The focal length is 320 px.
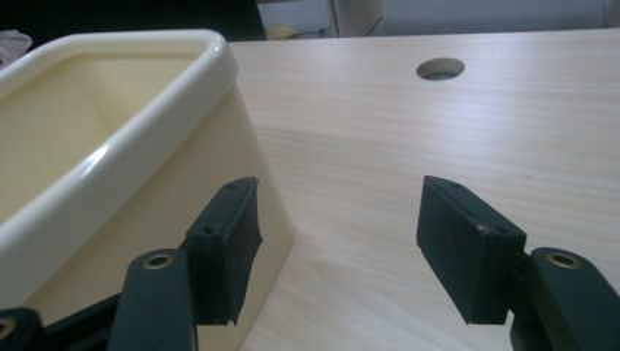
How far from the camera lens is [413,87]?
1.114ft

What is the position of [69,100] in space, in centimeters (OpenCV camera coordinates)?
(-16.6, -5.2, 21.8)

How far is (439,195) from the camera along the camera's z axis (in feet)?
0.290

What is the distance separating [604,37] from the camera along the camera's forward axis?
0.318 metres

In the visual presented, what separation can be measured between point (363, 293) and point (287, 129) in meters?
0.198

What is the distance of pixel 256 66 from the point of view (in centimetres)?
47.8

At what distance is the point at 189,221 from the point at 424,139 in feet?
0.707

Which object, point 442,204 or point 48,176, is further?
point 48,176

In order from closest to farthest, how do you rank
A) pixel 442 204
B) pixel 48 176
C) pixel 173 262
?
pixel 173 262 < pixel 442 204 < pixel 48 176

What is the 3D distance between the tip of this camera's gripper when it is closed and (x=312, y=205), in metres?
0.149

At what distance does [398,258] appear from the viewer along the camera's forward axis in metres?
0.210

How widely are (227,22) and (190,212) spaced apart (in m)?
1.382

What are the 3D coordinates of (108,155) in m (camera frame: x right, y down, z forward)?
(-0.065, -0.006, 0.102)

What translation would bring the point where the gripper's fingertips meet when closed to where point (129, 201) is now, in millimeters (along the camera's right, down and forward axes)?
(-74, 3, 3)

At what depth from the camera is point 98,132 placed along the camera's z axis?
0.236 m

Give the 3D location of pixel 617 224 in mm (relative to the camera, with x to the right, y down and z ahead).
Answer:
(184, 29, 189)

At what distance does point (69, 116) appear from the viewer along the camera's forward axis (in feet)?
0.721

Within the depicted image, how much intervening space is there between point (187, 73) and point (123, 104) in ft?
0.447

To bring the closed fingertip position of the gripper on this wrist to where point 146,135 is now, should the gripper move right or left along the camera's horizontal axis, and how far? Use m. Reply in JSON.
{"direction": "left", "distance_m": 0.066}

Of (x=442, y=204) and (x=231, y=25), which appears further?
(x=231, y=25)

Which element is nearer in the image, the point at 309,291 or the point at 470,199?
the point at 470,199

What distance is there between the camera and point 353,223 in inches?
9.36

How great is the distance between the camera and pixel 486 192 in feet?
0.746

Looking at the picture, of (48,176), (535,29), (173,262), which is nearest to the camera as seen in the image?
(173,262)

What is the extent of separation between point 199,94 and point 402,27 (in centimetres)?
213.2

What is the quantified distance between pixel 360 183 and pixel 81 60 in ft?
0.722

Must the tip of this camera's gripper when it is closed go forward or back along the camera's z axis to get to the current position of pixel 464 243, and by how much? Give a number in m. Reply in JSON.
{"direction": "back", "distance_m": 0.036}
